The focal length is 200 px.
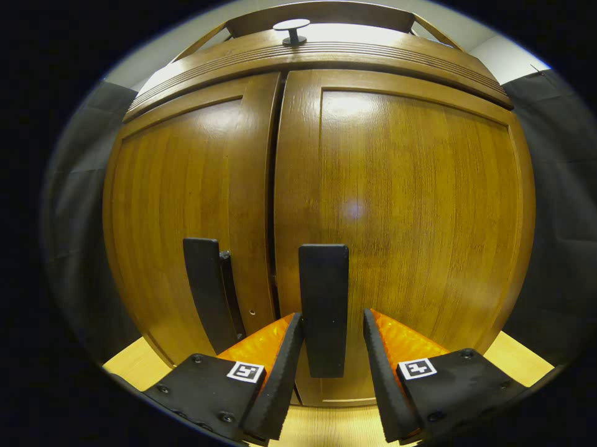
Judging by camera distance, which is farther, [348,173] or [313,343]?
[348,173]

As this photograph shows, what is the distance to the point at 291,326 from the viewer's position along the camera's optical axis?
11.3 centimetres

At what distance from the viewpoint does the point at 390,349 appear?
0.07 metres

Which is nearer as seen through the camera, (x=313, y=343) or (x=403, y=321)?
(x=313, y=343)

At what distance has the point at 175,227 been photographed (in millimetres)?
169

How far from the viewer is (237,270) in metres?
0.16

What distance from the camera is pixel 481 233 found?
4.82 inches

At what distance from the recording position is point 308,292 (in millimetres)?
112

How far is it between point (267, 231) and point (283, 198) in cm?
3.1

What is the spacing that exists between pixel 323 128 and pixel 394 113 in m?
0.06

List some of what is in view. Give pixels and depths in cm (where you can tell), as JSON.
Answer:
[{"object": "round knob", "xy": [292, 27]}, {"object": "shoe cabinet", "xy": [365, 187], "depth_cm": 14.0}]

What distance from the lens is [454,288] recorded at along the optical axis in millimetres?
131

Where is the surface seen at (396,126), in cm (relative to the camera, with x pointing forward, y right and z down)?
(13.0, 7.7, -9.2)

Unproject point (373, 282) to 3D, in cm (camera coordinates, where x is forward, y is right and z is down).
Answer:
(14.5, 5.9, 5.4)

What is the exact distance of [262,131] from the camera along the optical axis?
14.7 cm

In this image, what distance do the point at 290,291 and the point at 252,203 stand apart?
86mm

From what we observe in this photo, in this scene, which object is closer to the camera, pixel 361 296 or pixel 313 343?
pixel 313 343

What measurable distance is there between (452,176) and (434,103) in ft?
0.28
